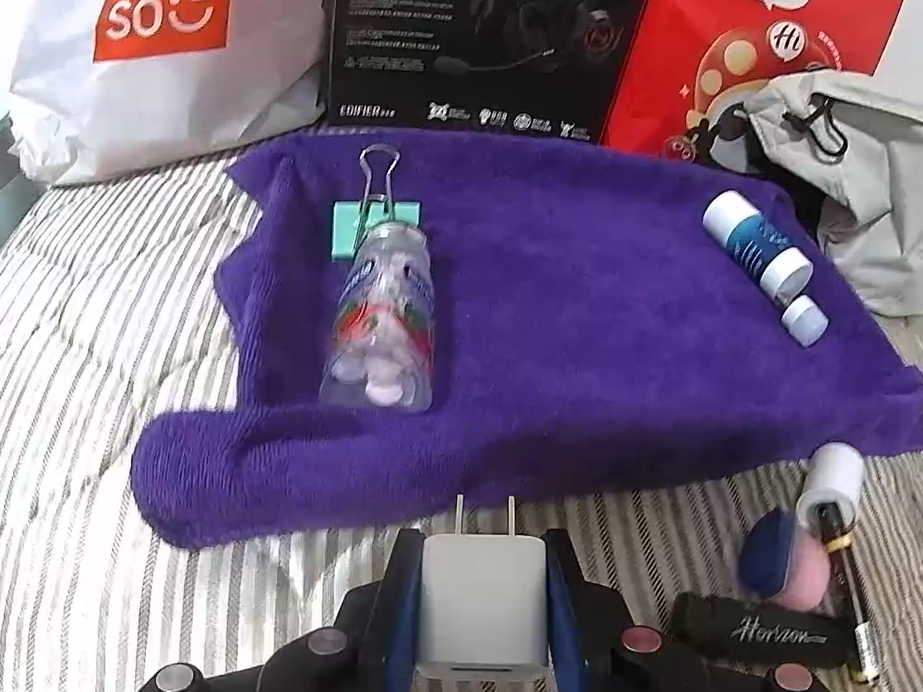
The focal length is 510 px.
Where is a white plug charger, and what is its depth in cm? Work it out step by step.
Pixel: (482, 585)
Edges: (421, 586), (547, 591)
Apparent size = sqrt((547 - 421)**2 + (591 - 586)**2) = 126 px
True size ~ 2.6 cm
Depth = focal length * true size / apparent size = 510 * 2.6 / 126 = 10.5 cm
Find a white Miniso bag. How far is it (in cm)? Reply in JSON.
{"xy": [173, 34], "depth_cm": 18.5}
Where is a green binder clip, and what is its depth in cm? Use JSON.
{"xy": [353, 218], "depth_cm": 22.4}
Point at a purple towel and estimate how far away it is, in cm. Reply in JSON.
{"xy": [606, 349], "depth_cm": 22.4}
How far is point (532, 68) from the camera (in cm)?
30.3
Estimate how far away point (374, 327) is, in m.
0.159
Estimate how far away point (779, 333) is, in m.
0.260
